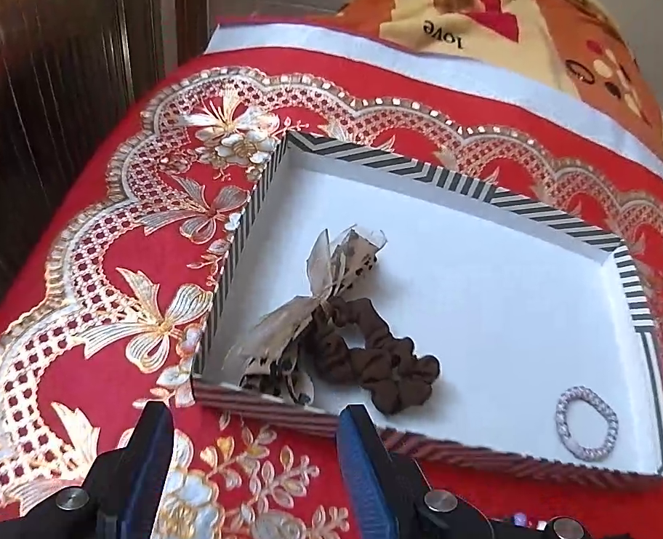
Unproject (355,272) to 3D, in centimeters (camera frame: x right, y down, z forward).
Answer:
(1.5, 0.2, 27.5)

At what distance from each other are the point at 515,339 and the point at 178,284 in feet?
0.781

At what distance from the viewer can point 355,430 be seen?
0.106 metres

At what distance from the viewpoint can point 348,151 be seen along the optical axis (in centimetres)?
35.8

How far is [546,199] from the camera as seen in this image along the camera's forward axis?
42.1 cm

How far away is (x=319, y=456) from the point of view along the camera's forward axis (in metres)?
0.226

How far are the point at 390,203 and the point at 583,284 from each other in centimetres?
19.2

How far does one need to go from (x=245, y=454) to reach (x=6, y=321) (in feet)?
0.584

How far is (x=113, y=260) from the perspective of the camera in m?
0.282

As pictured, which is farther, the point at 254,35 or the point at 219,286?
the point at 254,35

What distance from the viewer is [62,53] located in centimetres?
41.6

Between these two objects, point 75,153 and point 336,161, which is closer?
point 336,161

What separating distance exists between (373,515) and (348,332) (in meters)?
0.189

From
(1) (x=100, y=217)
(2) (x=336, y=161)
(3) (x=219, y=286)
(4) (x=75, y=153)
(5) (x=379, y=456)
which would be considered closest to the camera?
(5) (x=379, y=456)

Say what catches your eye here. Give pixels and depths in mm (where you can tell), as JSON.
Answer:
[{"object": "leopard-print bow hair tie", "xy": [325, 271]}, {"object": "brown scrunchie", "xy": [368, 362], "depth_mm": 246}, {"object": "silver beaded bracelet", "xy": [587, 422]}]

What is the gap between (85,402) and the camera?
21.4 cm

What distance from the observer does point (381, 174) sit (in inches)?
14.50

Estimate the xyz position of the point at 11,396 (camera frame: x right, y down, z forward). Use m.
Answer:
(-0.183, 0.072, 0.204)
